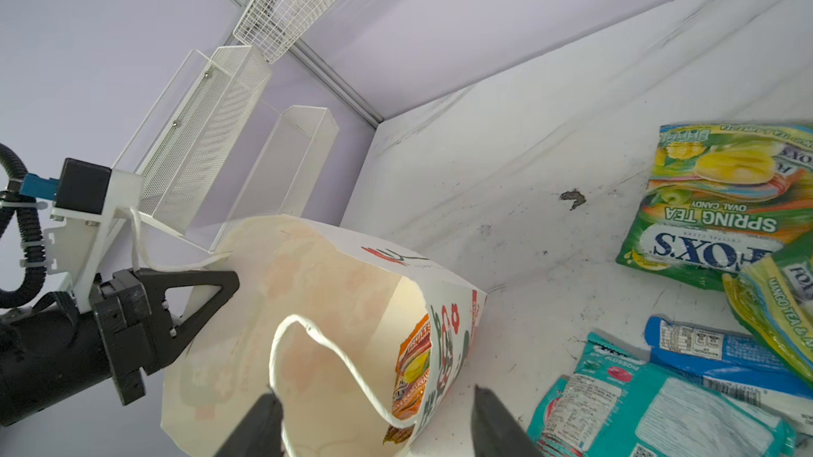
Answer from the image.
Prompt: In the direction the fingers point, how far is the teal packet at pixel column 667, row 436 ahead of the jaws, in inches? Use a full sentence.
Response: Only counting the approach direction, the teal packet at pixel column 667, row 436 is forward of the fingertip plane by 3.5 in.

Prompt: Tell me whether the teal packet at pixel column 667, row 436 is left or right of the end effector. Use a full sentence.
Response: To center on the teal packet at pixel column 667, row 436, the arm must translate right.

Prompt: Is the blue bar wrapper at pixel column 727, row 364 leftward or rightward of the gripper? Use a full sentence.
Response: To reach the blue bar wrapper at pixel column 727, row 364, the hand has to go right.

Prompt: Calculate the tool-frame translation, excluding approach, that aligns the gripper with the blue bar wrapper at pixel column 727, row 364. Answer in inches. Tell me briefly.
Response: You'd move 10.7 in to the right and 5.3 in down.

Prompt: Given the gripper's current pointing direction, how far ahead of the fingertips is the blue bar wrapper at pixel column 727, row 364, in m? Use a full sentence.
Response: To be level with the blue bar wrapper at pixel column 727, row 364, the gripper must still advance 0.124 m.

